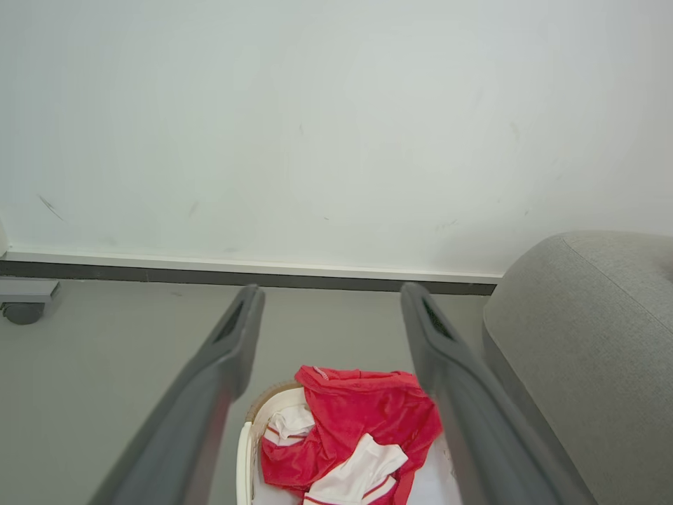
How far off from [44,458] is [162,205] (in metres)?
0.461

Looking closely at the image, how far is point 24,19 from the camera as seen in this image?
484 millimetres

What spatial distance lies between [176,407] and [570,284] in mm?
612

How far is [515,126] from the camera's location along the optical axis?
708 mm

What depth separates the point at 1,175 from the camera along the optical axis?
1.950 feet

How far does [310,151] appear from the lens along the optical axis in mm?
670

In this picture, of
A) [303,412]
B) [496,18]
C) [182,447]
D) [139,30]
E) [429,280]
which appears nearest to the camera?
[182,447]

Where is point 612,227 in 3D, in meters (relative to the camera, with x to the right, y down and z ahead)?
(0.721, -0.065, 0.903)

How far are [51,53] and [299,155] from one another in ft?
1.399

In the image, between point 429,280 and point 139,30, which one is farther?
point 429,280

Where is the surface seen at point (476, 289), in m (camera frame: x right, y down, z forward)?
(0.383, 0.101, 0.947)

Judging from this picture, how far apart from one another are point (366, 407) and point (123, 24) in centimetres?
67.3

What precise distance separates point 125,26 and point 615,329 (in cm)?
83.5

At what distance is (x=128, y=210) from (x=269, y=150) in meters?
0.312

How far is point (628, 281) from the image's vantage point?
0.485 m

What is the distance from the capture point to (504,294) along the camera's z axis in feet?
2.146

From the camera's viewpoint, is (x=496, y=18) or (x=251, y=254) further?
(x=251, y=254)

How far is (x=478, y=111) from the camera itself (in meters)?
0.679

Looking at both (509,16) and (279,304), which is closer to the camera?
(509,16)

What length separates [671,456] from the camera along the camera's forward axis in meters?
0.366

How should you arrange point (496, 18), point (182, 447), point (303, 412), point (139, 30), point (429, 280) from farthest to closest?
point (429, 280), point (496, 18), point (139, 30), point (303, 412), point (182, 447)

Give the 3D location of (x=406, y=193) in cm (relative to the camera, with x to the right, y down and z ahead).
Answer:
(15.1, -12.7, 75.6)

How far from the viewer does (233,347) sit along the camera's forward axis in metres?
0.081
